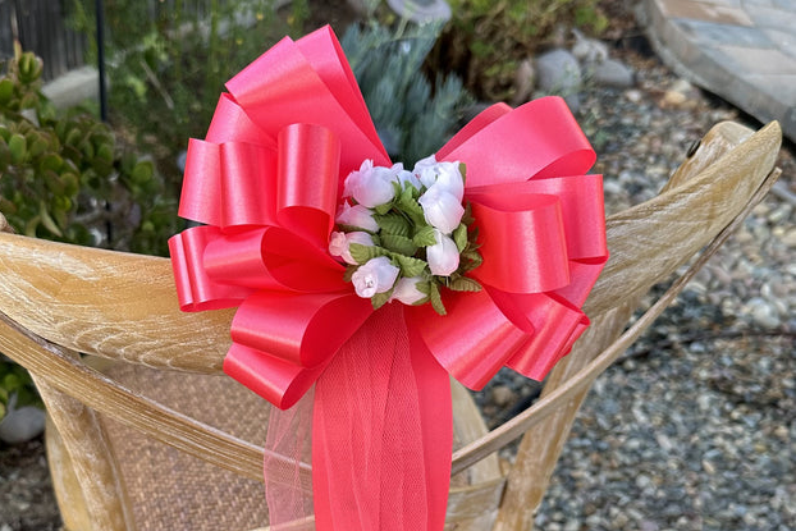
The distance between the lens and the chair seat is 128.1 centimetres.
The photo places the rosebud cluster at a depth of 81.9 centimetres.
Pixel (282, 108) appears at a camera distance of 83.8 centimetres.
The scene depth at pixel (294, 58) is 83.0 centimetres.
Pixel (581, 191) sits 82.6 centimetres from the camera.
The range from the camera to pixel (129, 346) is 84.5 centimetres.
